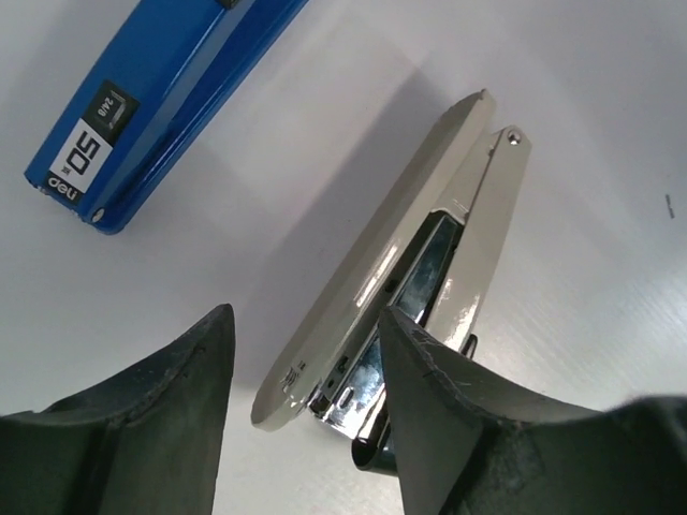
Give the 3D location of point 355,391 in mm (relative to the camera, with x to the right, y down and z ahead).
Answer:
(4, 50, 172)

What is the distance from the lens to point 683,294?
9.45 inches

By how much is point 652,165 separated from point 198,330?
0.232 meters

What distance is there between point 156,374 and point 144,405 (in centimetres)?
1.8

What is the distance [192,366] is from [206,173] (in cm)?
11.1

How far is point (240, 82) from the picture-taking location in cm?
18.7

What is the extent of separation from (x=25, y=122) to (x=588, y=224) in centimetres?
24.7

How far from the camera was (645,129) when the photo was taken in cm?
23.5

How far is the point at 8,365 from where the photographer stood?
0.165 meters

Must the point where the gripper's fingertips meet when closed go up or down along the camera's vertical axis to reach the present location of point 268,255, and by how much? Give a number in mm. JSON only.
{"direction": "up", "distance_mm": 19}

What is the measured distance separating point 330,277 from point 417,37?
113 mm

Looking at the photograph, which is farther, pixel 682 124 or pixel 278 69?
pixel 682 124

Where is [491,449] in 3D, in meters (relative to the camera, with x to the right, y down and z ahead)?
(0.017, 0.023, 0.056)

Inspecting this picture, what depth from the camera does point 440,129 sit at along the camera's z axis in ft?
0.643

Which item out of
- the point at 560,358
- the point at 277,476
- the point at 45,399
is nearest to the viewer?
the point at 45,399

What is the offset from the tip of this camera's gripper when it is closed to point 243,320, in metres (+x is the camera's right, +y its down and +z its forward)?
(-0.029, 0.007, 0.039)

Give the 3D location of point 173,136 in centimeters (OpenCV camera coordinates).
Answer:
(-6.5, -4.6, 17.3)

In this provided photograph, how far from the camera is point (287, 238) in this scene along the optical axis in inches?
7.56

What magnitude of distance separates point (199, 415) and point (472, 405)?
55mm

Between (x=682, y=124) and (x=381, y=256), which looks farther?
(x=682, y=124)

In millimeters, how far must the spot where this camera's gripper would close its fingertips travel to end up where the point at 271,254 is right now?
49

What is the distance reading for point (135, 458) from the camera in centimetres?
6.1

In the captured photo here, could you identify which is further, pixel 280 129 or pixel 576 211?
pixel 576 211

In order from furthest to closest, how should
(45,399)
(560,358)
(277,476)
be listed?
(560,358)
(277,476)
(45,399)

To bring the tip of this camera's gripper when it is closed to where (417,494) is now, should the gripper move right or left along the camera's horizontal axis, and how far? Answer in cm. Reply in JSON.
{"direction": "right", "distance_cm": 2.7}

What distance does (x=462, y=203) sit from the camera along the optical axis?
18.5cm

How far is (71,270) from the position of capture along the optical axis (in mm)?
171
